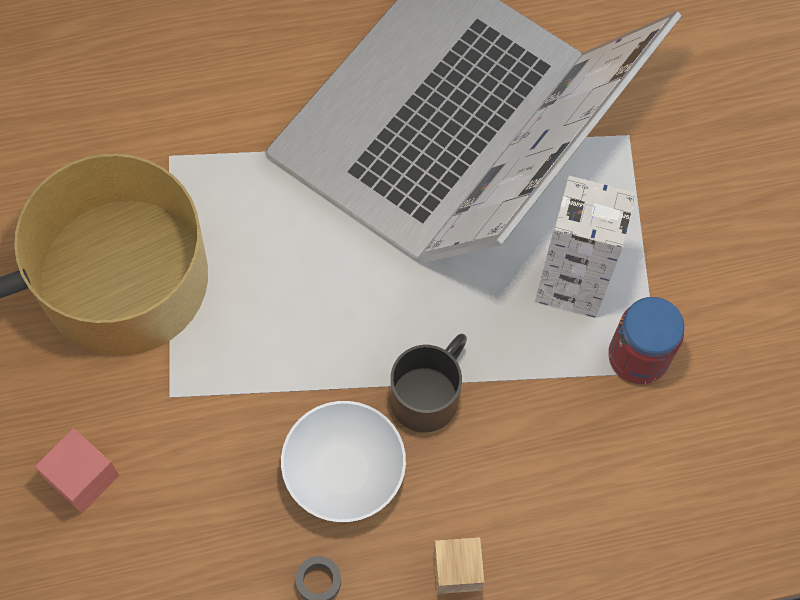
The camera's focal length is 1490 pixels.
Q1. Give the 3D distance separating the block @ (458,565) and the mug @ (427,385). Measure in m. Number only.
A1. 0.2

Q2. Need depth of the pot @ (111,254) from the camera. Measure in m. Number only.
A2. 1.7

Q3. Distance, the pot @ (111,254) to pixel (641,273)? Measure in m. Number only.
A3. 0.6

